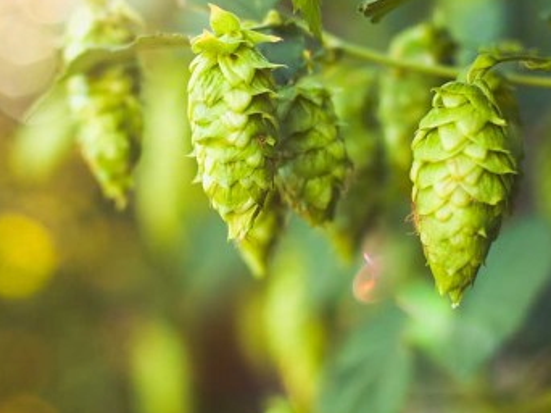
Prompt: Find the real distance, not the image one, between the green leaf located at (485, 300) and the thin stem located at (443, 68). Measure in cm. Roughly is fine. Just the number.
Response: 15

Prompt: I want to know how far the hop cone located at (232, 120) is from the camera. Measure in cm. Roughly is fine. Just the number.
Response: 31

Prompt: Of the two, the thin stem located at (443, 68) and the green leaf located at (485, 300), which one is farther back?
Response: green leaf

Prompt: The spot at pixel (430, 31) closer than the spot at pixel (239, 63)? Reply YES or NO.
Response: NO

Prompt: How much is the distance from the spot at pixel (442, 231) to the hop cone located at (232, 120)? Measure in cm. Roughly is fine. Just the number.
Response: 5

Prompt: Give me the depth of the spot at pixel (442, 231). Measure in cm. Roughly is fine. Just the number.
Response: 31

Prompt: Estimate depth: the spot at pixel (348, 231). Measure in cm. Roughly is fine. Just the number.
Response: 39

